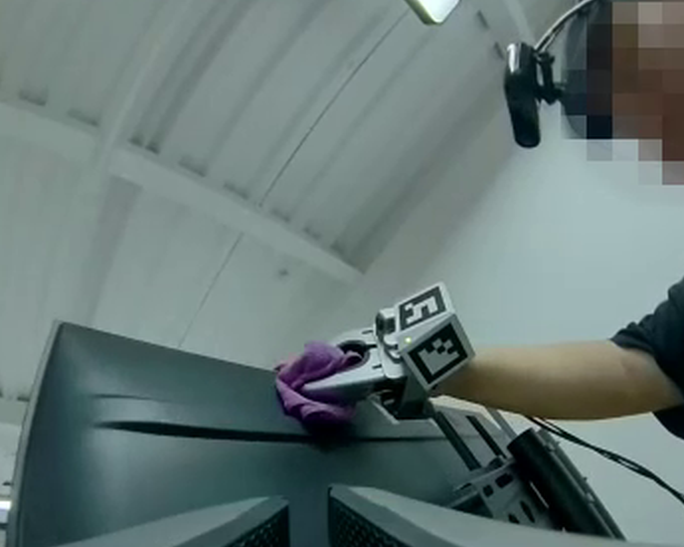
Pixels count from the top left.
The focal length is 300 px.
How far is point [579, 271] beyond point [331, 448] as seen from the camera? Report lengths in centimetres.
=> approx. 85 centimetres
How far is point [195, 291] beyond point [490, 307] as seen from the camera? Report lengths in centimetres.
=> approx. 26 centimetres
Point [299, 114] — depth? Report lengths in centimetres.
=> approx. 138 centimetres
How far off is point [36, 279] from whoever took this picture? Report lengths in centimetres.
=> approx. 105 centimetres
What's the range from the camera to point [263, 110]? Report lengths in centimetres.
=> approx. 130 centimetres
